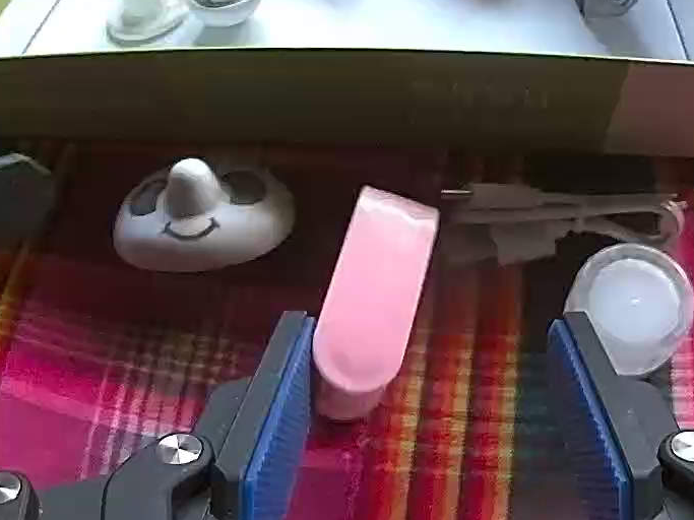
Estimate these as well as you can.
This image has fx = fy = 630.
**Keeping the open green box @ x=332, y=101 where it is, which way must the white round jar be moved to reach it, right or left?**
Left

**which way does the pink oblong case @ x=376, y=295 need to move to get to the white round jar? left or right?**
Right

**Estimate the width of the pink oblong case @ x=376, y=295: is it below 4.5 cm? Return a boolean.**
True

**Which is it in the photo: is the open green box @ x=332, y=101 up or down from the pink oblong case @ x=376, y=295?**
Up

**In image coordinates, must the white round jar move up or down to reach the open green box @ x=332, y=101?**
Up

